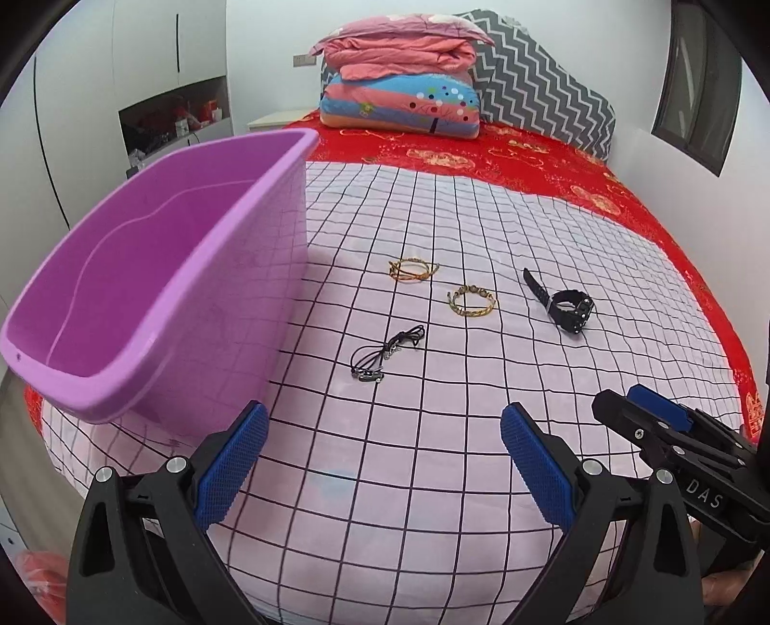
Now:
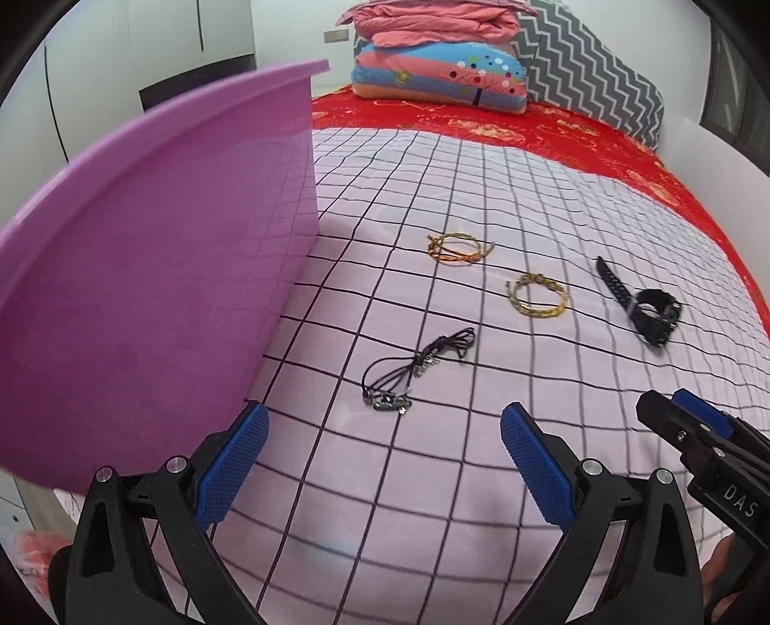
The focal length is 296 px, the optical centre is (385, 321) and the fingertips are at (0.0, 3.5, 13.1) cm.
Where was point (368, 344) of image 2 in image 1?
[352, 339]
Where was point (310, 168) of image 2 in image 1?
[301, 207]
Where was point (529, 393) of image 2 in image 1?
[464, 367]
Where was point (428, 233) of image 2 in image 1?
[389, 259]
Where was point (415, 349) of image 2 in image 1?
[383, 341]
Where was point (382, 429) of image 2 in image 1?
[365, 392]
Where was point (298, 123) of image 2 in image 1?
[292, 175]
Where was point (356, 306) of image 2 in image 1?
[341, 314]
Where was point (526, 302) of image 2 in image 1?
[462, 306]
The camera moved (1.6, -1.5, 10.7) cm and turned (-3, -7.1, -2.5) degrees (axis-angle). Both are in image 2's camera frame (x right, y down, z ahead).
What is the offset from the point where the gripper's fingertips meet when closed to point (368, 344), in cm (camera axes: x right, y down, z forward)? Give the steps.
Match in image 1: (352, 339)
Lens distortion: small
With the camera's turn undone = (352, 339) rotated by (3, 7.1, 2.5) degrees = (388, 323)
Shift in y = 323 - 344 = -21 px
Pixels from centre = 323 - 321 = 2 px
Depth = (focal length × move down - pixels from centre × move ahead) / shift = (296 × (-1.5) - 2 × 10.7) / (-21) = (-444 - 21.4) / (-21) = -465.4 / (-21) = 22.2 cm
Right of the camera = (x - centre x) × depth / focal length = (368 - 385) × 22.2 / 296 = -1.3 cm
Down from the camera = (y - centre y) × depth / focal length = (344 - 321) × 22.2 / 296 = 1.7 cm
Offset = (right, down, depth) - fingertips = (-1.3, 1.7, 22.2) - (0.0, 3.5, 13.1) = (-1.3, -1.8, 9.1) cm
Would closing now pinch that exact spot? no
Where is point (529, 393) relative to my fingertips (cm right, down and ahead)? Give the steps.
Match in image 1: (464, 367)
Lens distortion: too large to triangulate
Estimated depth ≈ 20.1 cm
Right of the camera ≈ 10.9 cm
Down from the camera ≈ 5.4 cm
Offset = (right, down, depth) - fingertips = (10.9, 5.4, 20.1) - (0.0, 3.5, 13.1) = (10.9, 1.9, 7.0) cm
Would closing now pinch that exact spot? no
